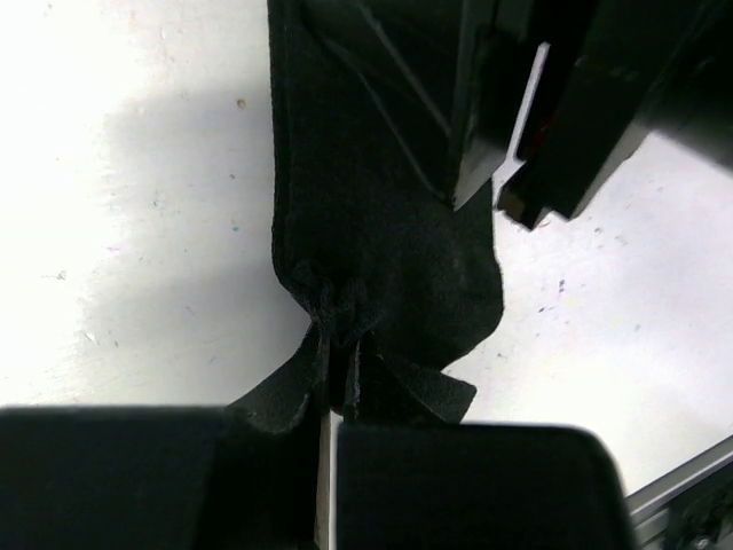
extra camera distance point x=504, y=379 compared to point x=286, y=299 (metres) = 0.060
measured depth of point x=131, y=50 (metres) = 0.125
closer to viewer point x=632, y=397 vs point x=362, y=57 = point x=362, y=57
